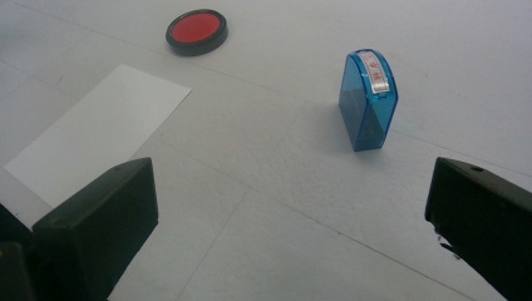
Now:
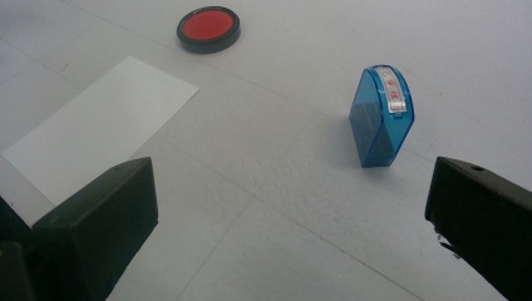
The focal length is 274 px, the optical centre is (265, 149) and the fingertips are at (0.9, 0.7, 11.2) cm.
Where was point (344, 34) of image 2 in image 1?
[329, 26]
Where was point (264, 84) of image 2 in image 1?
[254, 80]
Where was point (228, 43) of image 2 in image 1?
[217, 43]
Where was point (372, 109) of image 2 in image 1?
[358, 94]
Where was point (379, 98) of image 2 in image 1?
[363, 81]
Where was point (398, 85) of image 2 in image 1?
[380, 67]
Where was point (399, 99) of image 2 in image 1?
[382, 80]
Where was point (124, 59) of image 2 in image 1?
[117, 67]
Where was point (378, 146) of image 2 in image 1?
[367, 129]
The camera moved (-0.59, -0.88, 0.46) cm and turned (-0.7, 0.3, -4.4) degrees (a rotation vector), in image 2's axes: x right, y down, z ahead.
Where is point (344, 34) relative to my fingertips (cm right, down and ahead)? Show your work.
Match in image 1: (329, 26)
Lens distortion: small
Corrected for the turn = (329, 26) rotated by (0.7, -0.3, 4.4) degrees = (337, 27)
Parallax in x = 337 − 344 = -7 px, too small to triangulate
Depth by eye ≈ 28.5 cm
Right of the camera ≈ 8.3 cm
Down from the camera ≈ -12.1 cm
Offset = (right, down, depth) − fingertips = (8.3, -12.1, 28.5) − (0.9, 0.7, 11.2) = (7.4, -12.8, 17.3) cm
Between the fingers? no
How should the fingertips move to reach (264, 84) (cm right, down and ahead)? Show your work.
Match in image 1: (254, 80)
Lens distortion: small
Corrected for the turn = (254, 80) rotated by (0.7, -0.3, 4.4) degrees = (258, 76)
Parallax in y = 76 − 84 = -8 px, too small to triangulate
Depth by eye ≈ 25.5 cm
Right of the camera = (x − centre x) × depth ÷ focal length = (264 − 265) × 25.5 ÷ 274 = -0.1 cm
Down from the camera = (y − centre y) × depth ÷ focal length = (84 − 149) × 25.5 ÷ 274 = -6.0 cm
Offset = (right, down, depth) − fingertips = (-0.1, -6.0, 25.5) − (0.9, 0.7, 11.2) = (-1.0, -6.7, 14.3) cm
Between the fingers? no
